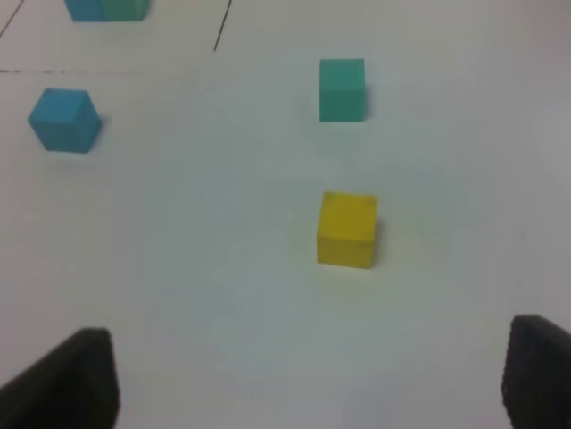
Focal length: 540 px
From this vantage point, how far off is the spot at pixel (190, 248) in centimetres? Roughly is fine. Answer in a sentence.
The camera sees the spot at pixel (190, 248) at a depth of 41 centimetres.

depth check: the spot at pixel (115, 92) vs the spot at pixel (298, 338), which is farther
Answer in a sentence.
Between the spot at pixel (115, 92) and the spot at pixel (298, 338), the object deeper in the scene is the spot at pixel (115, 92).

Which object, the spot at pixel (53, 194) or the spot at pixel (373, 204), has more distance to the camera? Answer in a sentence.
Given the spot at pixel (53, 194) and the spot at pixel (373, 204), the farther one from the lens is the spot at pixel (53, 194).

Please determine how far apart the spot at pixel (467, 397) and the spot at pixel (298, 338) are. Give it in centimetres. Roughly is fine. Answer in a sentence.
The distance separating the spot at pixel (467, 397) and the spot at pixel (298, 338) is roughly 11 centimetres.

